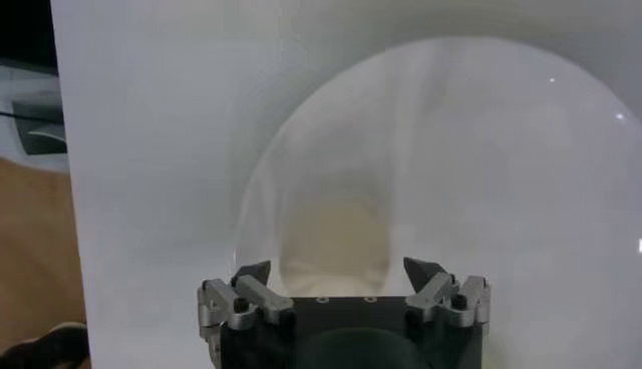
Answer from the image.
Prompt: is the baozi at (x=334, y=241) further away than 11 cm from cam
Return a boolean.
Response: true

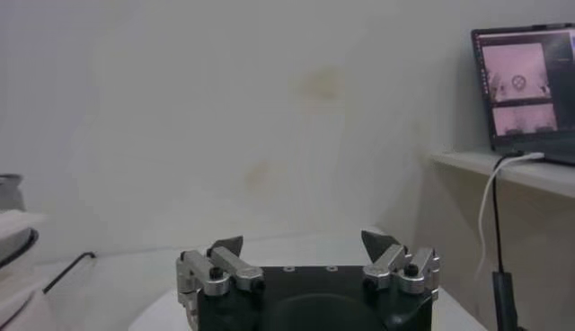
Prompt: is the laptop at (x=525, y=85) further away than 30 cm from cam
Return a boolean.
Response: true

